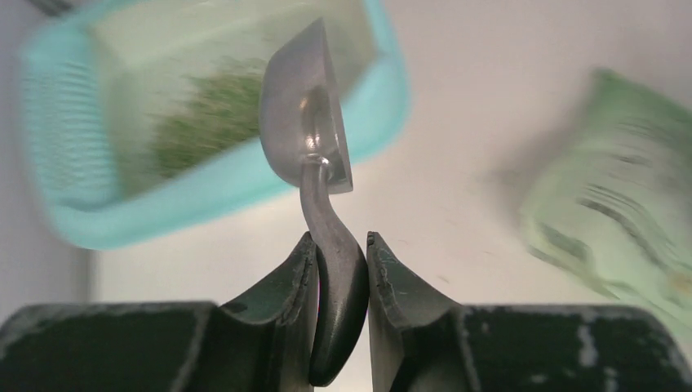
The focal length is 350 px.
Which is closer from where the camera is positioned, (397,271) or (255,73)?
(397,271)

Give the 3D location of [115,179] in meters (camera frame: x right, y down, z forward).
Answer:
(-0.290, -0.023, 0.435)

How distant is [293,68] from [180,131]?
0.43 metres

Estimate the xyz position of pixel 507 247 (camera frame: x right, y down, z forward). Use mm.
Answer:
(218, 67, 474)

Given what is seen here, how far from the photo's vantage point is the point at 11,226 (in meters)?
0.44

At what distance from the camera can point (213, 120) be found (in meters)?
0.53

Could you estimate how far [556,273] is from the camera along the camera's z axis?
1.524ft

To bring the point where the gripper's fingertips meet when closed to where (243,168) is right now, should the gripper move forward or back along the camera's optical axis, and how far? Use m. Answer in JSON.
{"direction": "forward", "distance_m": 0.213}

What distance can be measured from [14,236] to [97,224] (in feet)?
0.51

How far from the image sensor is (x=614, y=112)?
1.469ft

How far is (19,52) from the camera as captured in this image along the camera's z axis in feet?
1.57

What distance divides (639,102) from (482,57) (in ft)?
0.69

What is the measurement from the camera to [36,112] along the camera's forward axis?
0.43m

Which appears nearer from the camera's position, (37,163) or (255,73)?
(37,163)

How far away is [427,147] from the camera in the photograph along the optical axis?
50.8 centimetres

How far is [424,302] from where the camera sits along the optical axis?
7.7 centimetres

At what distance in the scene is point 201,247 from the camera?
1.649ft

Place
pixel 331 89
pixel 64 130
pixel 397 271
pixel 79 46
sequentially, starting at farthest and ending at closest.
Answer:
pixel 79 46
pixel 64 130
pixel 331 89
pixel 397 271

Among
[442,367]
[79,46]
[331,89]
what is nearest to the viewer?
[442,367]

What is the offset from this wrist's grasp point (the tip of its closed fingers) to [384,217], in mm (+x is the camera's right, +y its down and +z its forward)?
(53, 10, 344)

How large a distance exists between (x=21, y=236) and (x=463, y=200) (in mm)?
590

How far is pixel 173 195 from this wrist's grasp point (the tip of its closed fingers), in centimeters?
29.3

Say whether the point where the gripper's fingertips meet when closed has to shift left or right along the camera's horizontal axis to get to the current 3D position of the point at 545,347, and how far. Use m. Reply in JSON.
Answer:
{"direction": "right", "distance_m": 0.019}

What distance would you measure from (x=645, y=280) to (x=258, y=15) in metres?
0.62

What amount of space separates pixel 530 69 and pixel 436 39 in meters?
0.15

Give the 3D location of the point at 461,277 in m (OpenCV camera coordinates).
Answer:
(0.153, 0.107, 0.471)

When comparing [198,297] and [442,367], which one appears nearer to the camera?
[442,367]
